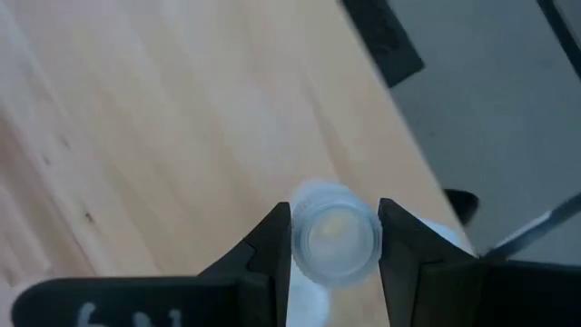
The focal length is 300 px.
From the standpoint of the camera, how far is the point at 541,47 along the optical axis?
1353 mm

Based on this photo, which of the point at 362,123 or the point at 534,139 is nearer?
the point at 362,123

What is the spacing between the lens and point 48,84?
325 mm

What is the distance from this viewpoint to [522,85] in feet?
4.32

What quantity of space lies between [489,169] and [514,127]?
0.743 ft

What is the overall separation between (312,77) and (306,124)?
0.03 m

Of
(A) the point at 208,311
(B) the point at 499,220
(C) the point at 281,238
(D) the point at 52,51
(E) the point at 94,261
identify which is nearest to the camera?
(A) the point at 208,311

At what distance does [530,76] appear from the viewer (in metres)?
1.33

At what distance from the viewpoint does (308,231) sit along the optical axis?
0.304 feet

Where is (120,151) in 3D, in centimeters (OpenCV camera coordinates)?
(-11.5, -1.1, 19.2)

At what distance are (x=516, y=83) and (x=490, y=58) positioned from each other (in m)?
0.16

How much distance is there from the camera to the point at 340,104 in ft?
0.69

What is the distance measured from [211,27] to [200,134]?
75 mm

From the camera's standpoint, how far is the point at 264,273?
6.1 centimetres

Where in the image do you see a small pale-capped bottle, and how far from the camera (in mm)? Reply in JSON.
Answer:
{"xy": [333, 235], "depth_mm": 92}

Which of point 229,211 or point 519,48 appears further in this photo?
point 519,48

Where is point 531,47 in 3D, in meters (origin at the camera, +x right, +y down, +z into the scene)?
(1.094, -0.558, 1.346)

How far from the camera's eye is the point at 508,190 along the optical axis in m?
1.27
